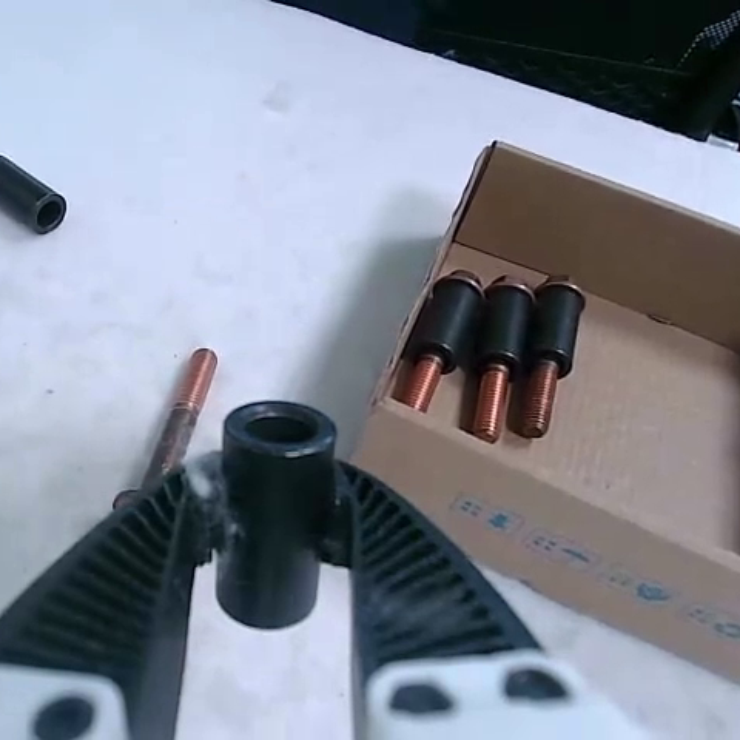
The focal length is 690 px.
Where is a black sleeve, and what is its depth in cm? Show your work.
Position in the image: (278, 532)
Endpoints: (264, 628), (285, 401)
Apparent size = √((285 − 264)² + (628 − 401)²) = 228 px
Actual size ≈ 4.2 cm
Distance from the camera = focal length × actual size ÷ apparent size = 690 × 4.2 ÷ 228 = 12.7 cm
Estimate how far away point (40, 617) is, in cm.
9.0
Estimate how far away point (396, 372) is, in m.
0.239
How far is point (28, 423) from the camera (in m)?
0.220
